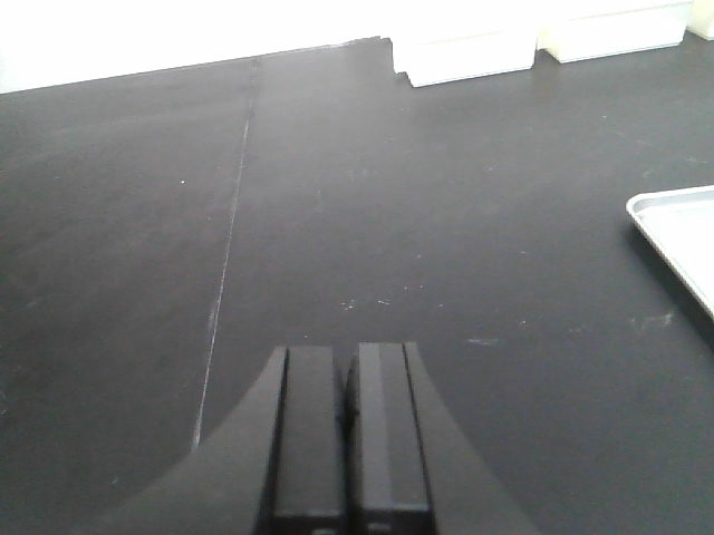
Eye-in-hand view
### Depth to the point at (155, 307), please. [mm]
About 353 millimeters.

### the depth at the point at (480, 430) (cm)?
About 25.1 centimeters.

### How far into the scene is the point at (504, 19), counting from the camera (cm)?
About 53.2 centimeters.

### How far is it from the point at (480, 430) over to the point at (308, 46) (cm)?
About 62.8 centimeters.

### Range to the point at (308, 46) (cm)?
About 75.6 centimeters.

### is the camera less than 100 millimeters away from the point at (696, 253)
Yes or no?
No.

